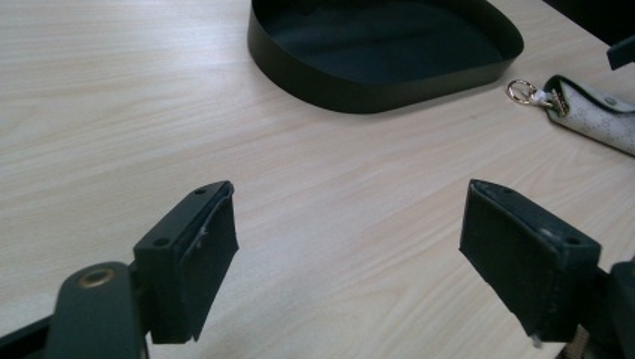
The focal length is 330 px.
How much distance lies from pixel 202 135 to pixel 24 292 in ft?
0.361

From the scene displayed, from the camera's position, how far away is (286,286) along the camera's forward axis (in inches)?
6.22

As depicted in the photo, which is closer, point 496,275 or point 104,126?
point 496,275

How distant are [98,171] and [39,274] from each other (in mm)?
54

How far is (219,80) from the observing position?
227 mm

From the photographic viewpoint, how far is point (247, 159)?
195mm

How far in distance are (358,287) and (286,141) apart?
0.101 m

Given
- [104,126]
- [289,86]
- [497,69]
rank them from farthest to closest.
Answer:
1. [497,69]
2. [289,86]
3. [104,126]

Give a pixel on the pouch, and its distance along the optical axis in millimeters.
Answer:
(592,115), 296 millimeters

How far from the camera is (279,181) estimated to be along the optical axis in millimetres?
192

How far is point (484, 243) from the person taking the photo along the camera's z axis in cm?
8.9

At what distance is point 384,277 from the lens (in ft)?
0.570

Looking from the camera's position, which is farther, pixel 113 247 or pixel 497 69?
pixel 497 69

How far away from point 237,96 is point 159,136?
60 millimetres

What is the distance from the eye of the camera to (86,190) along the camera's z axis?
16.0 centimetres

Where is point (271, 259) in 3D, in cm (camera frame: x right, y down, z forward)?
(-2.3, 4.0, 16.4)

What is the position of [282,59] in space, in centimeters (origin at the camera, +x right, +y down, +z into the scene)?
(-2.4, -8.3, 22.2)

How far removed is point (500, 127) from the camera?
11.14 inches
